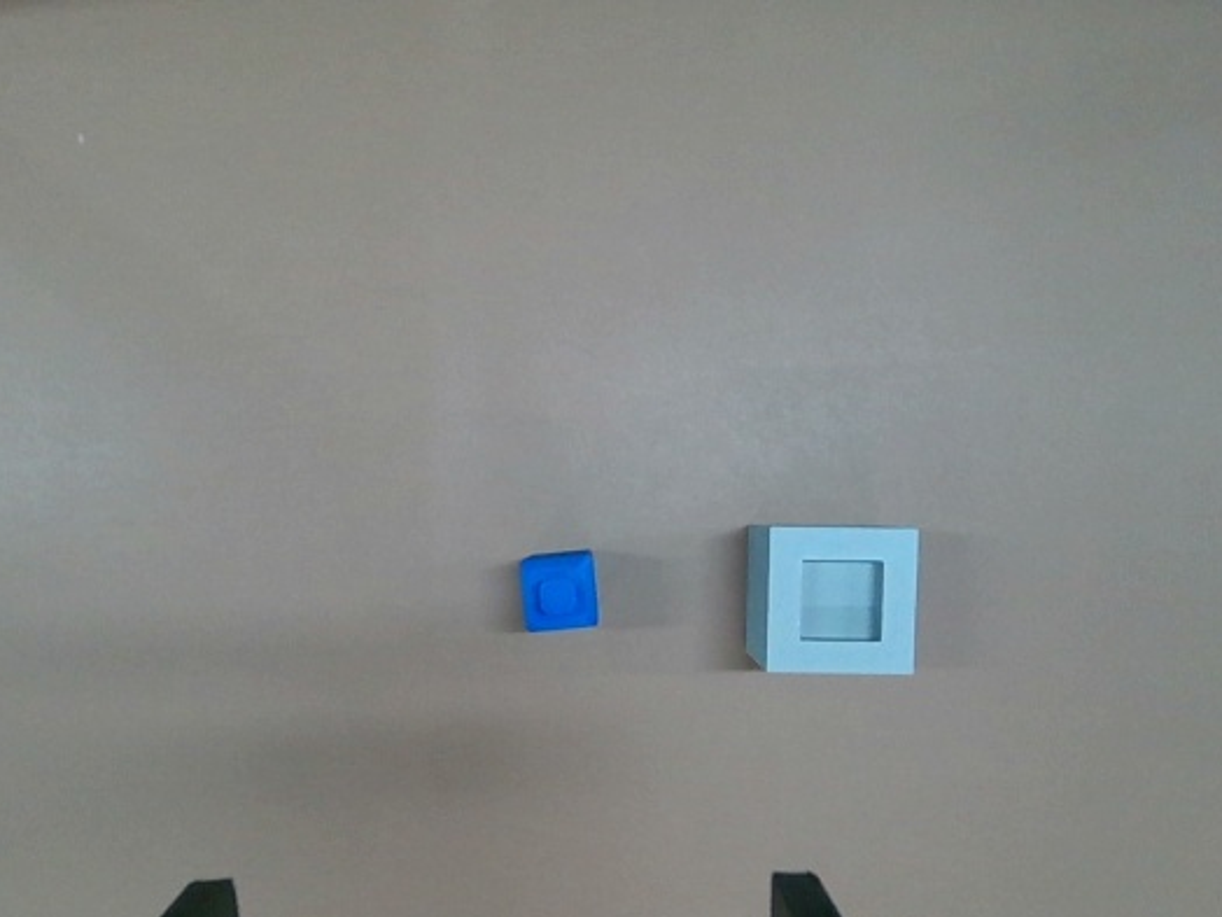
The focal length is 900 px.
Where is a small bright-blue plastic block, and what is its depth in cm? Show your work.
Position in the image: (556, 582)
Edges: (556, 555), (563, 629)
Apparent size = √((563 − 556)² + (629 − 555)²) = 74 px
Actual size ≈ 4.7 cm
Depth = focal length × actual size ÷ apparent size = 900 × 4.7 ÷ 74 = 57.2 cm
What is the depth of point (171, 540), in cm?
64.3
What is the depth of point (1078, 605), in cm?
62.6
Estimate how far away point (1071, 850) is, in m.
0.637
